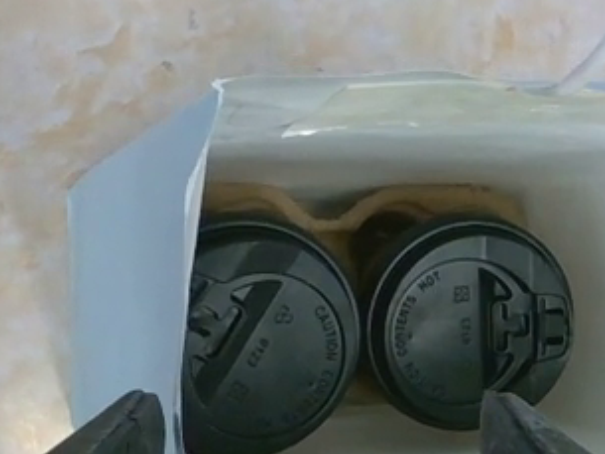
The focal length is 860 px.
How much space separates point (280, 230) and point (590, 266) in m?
0.138

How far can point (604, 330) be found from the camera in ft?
1.120

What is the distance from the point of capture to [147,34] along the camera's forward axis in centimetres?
41.7

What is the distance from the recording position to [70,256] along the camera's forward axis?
1.307 feet

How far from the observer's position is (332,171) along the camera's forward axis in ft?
1.149

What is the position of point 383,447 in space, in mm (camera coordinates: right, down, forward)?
(32, 87, 333)

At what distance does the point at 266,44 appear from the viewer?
0.436 meters

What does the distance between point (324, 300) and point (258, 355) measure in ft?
0.100

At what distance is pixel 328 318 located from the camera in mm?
305

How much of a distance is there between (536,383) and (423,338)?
0.172ft

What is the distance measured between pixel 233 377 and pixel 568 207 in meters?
0.161

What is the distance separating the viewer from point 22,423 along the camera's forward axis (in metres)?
0.389

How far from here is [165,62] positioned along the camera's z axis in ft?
1.374

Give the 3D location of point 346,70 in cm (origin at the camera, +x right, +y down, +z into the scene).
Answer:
(2.3, -8.0, 45.1)

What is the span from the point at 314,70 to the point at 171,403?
1.036ft

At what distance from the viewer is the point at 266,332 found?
29.6cm

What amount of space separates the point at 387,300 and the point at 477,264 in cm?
3.8

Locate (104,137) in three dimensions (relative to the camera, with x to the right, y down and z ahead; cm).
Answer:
(-9.3, -4.1, 40.8)
